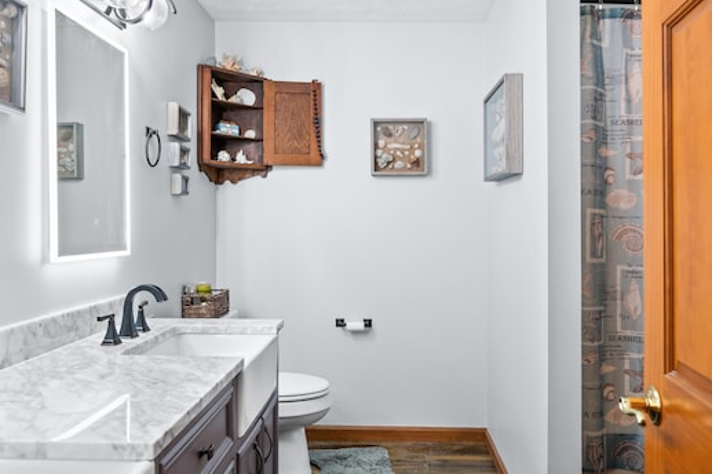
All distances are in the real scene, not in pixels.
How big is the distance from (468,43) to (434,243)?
1189 mm

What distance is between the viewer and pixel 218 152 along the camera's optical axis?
3.21 m

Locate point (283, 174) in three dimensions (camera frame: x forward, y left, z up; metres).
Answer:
(3.29, 0.43, 0.37)

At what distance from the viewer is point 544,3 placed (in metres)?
2.02

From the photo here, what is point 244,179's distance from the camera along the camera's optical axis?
330 cm

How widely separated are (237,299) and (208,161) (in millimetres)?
850

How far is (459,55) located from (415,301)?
1.46 m

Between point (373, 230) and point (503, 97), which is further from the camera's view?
point (373, 230)

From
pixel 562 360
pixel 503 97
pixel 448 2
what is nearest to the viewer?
pixel 562 360

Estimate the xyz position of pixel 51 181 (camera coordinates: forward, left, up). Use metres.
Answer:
(1.69, 0.90, 0.17)

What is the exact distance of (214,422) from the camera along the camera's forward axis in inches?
56.4

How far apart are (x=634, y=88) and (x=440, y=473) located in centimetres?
202

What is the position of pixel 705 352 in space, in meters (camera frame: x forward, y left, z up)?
(0.83, -0.53, -0.17)

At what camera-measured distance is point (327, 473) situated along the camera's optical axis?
9.28ft

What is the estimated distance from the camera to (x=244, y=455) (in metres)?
1.74

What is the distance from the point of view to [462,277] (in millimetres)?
3269

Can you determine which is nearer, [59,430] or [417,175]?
[59,430]

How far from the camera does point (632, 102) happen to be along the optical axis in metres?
2.11

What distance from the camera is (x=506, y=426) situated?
2.76m

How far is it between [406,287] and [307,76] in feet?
4.50

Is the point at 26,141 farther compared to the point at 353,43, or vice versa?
the point at 353,43

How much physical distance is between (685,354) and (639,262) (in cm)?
134

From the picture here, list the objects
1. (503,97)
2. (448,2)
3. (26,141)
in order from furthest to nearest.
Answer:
1. (448,2)
2. (503,97)
3. (26,141)
